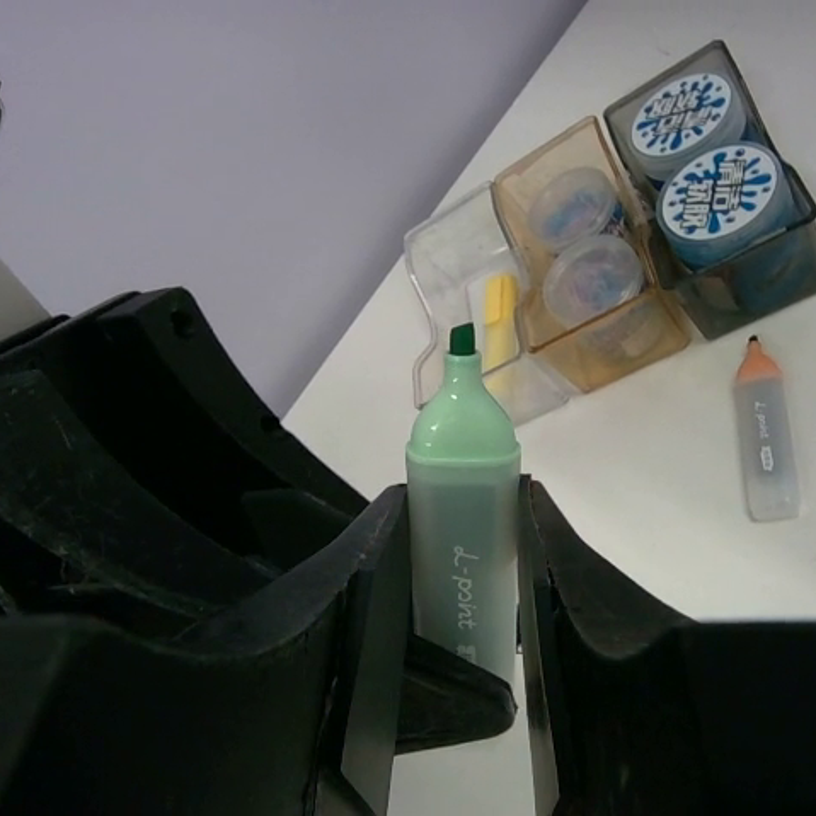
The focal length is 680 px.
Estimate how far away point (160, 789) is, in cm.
4.2
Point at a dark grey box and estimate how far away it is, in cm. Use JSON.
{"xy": [793, 256], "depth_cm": 33.4}
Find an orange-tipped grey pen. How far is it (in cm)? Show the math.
Position in the image: (765, 443)
Endpoints: (736, 432), (787, 425)
Size in pixels = √((787 - 736)² + (432 - 425)²) = 51 px
Actual size ≈ 2.5 cm
Depth = focal length · actual size / size in pixels = 680 · 2.5 / 51 = 33.3 cm
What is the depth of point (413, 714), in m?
0.142
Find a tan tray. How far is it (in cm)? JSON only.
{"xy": [622, 348], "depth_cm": 39.0}
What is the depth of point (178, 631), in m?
0.122
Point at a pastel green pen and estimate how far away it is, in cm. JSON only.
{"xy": [465, 511], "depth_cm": 13.5}
